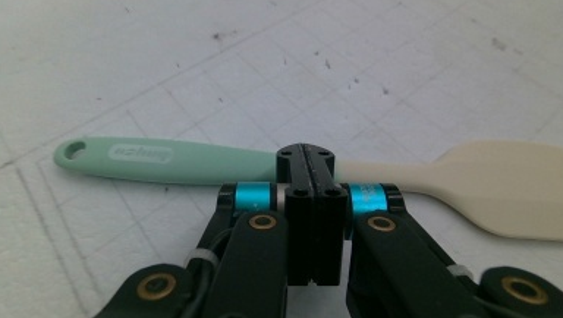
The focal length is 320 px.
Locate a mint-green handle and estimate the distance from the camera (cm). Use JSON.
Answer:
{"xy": [151, 157], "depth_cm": 11.8}

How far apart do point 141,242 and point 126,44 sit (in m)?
0.106

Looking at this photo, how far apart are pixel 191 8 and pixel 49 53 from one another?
7.6cm

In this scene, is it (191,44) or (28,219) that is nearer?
(28,219)

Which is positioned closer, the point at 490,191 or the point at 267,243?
the point at 267,243

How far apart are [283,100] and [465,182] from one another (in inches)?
3.18

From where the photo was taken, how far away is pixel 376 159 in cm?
12.9

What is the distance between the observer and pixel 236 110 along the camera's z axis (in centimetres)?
13.9

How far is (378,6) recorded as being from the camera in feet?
0.600

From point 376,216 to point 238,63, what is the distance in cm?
10.9

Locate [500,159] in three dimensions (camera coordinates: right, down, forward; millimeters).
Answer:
(89, 0, 131)

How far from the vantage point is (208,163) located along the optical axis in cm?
11.0

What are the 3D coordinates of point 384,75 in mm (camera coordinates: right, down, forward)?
(49, -40, 154)

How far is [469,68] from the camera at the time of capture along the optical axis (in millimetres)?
159

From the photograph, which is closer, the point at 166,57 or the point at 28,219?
the point at 28,219

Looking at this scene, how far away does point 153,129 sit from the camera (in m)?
0.132

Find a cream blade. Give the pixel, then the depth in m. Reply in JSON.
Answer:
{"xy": [518, 185], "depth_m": 0.125}

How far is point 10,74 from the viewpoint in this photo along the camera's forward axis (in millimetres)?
146

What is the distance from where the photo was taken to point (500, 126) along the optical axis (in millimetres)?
140
